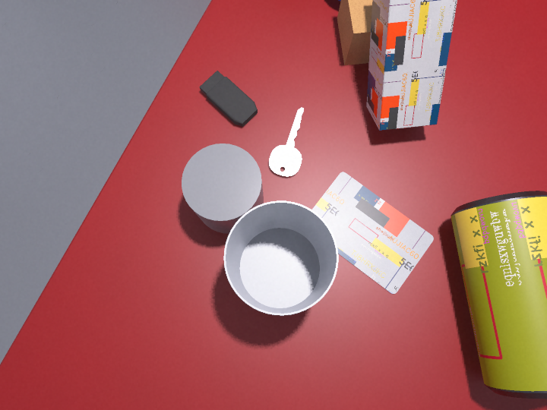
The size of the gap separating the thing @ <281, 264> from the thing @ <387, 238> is 0.006 metres.
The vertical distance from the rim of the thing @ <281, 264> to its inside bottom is 0.075 metres.
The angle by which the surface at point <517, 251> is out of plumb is 68 deg.
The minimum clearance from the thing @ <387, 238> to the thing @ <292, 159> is 0.026 metres.
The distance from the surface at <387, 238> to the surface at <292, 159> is 0.094 metres.
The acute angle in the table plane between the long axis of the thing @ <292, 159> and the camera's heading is 19 deg.
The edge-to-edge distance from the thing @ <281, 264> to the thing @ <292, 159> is 0.040 metres.
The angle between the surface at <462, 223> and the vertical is 13 deg.
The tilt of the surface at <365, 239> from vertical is 90 deg.
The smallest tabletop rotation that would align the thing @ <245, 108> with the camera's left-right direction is 44 deg.
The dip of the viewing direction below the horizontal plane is 78 deg.
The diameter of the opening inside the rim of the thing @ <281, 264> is 0.063 metres.
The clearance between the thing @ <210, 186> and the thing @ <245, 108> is 0.033 metres.
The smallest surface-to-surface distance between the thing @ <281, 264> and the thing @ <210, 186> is 0.006 metres.
